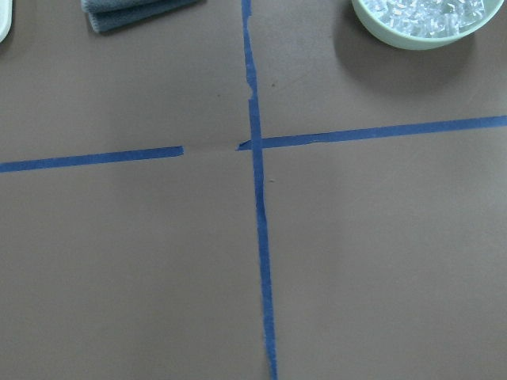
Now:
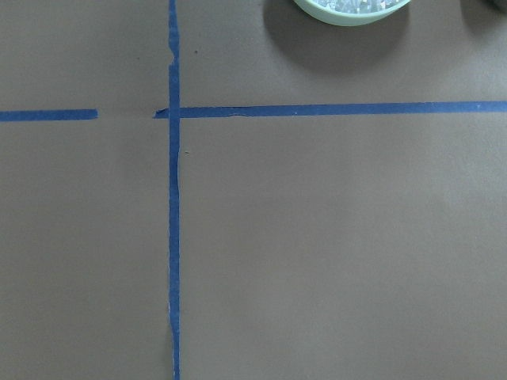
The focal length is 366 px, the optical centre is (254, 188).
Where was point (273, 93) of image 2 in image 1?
[350, 118]
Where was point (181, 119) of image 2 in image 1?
[263, 150]
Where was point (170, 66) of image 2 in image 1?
[250, 100]
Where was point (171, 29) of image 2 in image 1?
[248, 66]
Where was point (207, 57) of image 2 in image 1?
[283, 89]
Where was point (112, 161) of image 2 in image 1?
[200, 194]
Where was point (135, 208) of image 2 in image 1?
[225, 238]
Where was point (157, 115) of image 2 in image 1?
[240, 148]
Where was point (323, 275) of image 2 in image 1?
[416, 293]
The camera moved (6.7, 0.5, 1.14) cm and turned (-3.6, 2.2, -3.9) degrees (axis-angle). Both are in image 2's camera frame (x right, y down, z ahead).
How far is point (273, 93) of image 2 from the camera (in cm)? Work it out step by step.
Match in image 1: (350, 118)
Lens distortion: small
With the camera's turn undone = (350, 118) rotated by (3.6, -2.2, 3.9) degrees = (342, 101)
Disparity in x = 342 − 273 = 69 px
Pixels from centre = 342 − 254 = 88 px
Depth = (focal length × move right − pixels from centre × move ahead) ÷ disparity = (366 × 6.7 − 88 × 1.14) ÷ 69 = (2452.2 − 100.32) ÷ 69 = 2351.88 ÷ 69 = 34.1 cm
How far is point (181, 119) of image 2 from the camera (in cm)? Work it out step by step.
Match in image 1: (263, 150)
Lens distortion: small
With the camera's turn undone = (263, 150) rotated by (3.6, -2.2, 3.9) degrees = (252, 127)
Disparity in x = 252 − 181 = 71 px
Pixels from centre = 252 − 254 = -2 px
Depth = (focal length × move right − pixels from centre × move ahead) ÷ disparity = (366 × 6.7 − (-2) × 1.14) ÷ 71 = (2452.2 − (-2.28)) ÷ 71 = 2454.48 ÷ 71 = 34.6 cm
